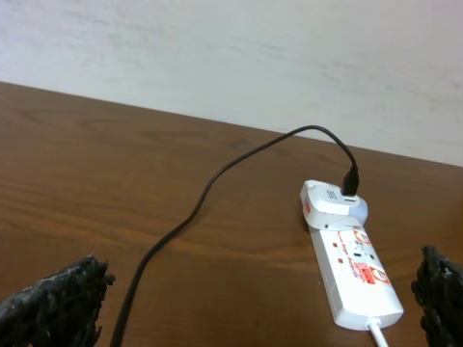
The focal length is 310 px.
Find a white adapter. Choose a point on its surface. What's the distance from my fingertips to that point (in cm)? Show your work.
Where the fingertips would meet: pixel (253, 286), depth ≈ 9.5 cm
White adapter: pixel (365, 303), depth ≈ 27.0 cm
Ahead = object depth - fingertip depth = 27.0 - 9.5 = 17.5 cm
Right of the fingertips ≈ 9.7 cm
Down from the fingertips ≈ 7.9 cm
Straight-line distance = √(ahead² + right² + down²) = √(17.5² + 9.7² + 7.9²) = 21.5 cm
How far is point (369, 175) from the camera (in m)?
0.525
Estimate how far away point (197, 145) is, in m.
0.512
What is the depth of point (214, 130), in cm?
56.8
